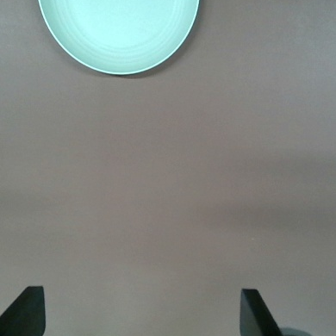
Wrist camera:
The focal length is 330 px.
Along where the gripper points, the separation between its tips and the green plate @ (119, 14) is 35.4 cm.
In the tool frame, the up-or-down offset from the tool line to the green plate @ (119, 14) is 25.5 cm up.
For the fingers to line up with the green plate @ (119, 14), the hand should shift 5.7 cm to the left.
